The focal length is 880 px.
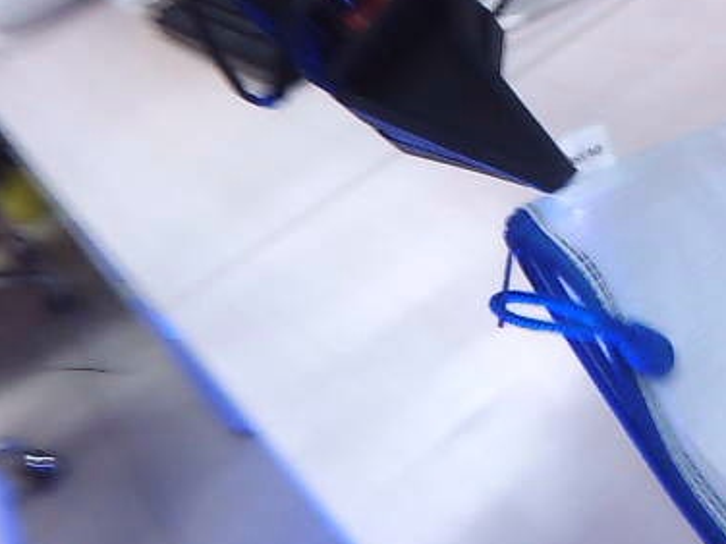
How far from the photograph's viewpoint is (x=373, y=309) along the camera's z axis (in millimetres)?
485

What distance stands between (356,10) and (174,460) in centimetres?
144.7

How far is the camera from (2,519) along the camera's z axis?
1.592 feet

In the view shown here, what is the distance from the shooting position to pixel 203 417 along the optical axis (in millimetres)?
1683

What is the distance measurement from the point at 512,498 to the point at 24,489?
5.164 ft

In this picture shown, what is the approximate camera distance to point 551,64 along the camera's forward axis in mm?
629

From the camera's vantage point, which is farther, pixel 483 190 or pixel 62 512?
pixel 62 512

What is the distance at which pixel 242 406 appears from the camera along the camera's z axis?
18.36 inches

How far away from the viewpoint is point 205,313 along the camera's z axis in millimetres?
549

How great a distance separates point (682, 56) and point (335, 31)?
1.181ft

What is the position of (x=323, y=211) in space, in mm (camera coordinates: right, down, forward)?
(-26, -41, 591)

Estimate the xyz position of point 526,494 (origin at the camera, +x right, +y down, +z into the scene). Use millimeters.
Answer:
(66, 90, 350)

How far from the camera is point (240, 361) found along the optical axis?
0.498 meters

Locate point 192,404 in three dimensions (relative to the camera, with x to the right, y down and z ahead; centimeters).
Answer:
(-32.6, 25.4, 173.0)

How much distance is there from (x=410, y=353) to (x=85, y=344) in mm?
1745

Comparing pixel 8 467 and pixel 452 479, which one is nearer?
pixel 452 479

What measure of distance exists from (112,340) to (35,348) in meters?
0.231

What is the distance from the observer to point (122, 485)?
5.335 ft

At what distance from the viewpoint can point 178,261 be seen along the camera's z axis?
2.019 ft

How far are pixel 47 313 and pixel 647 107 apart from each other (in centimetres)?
195.9

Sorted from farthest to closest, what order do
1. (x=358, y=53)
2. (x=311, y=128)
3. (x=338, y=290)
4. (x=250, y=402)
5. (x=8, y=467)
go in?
(x=8, y=467), (x=311, y=128), (x=338, y=290), (x=250, y=402), (x=358, y=53)

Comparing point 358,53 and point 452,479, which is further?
point 452,479

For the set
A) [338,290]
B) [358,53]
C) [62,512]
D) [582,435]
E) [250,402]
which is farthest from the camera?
[62,512]
